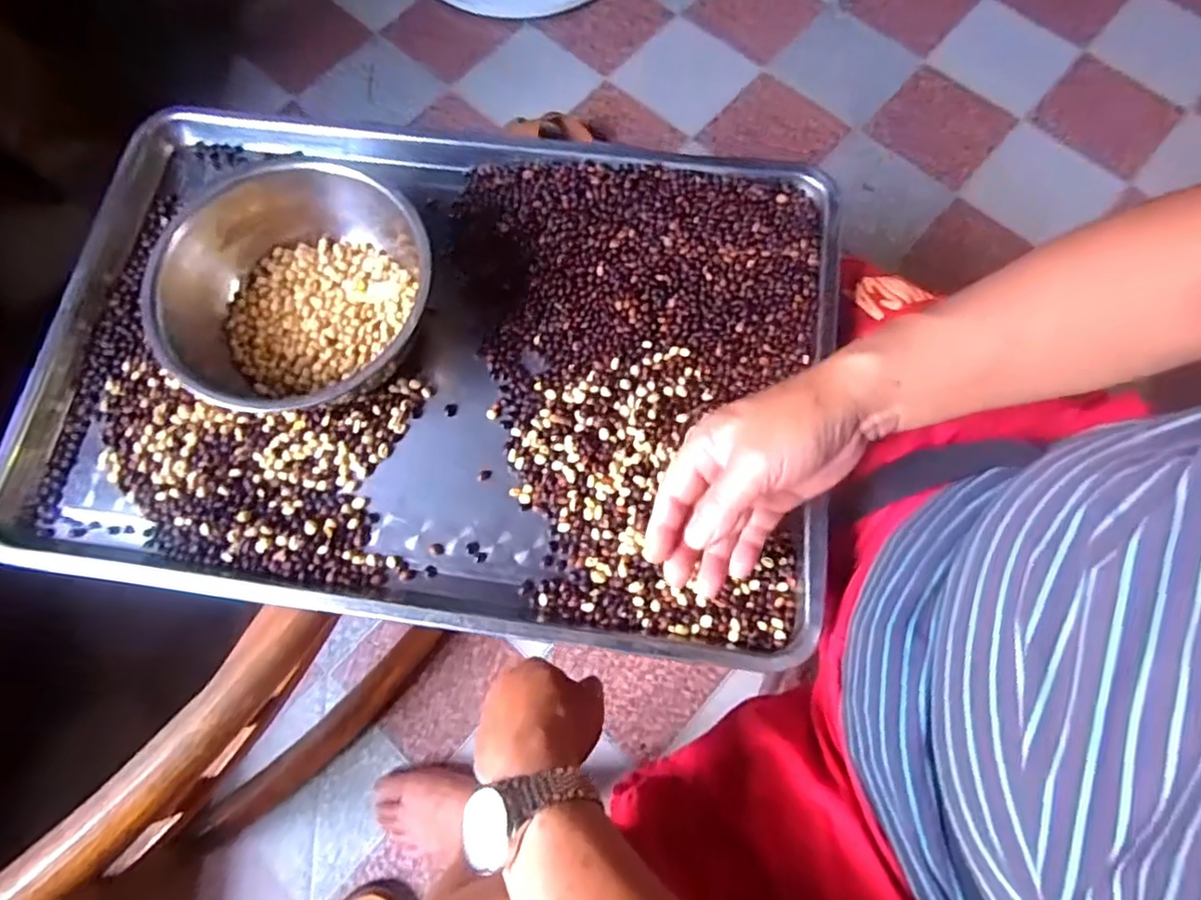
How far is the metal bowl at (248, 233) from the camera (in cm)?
46.1
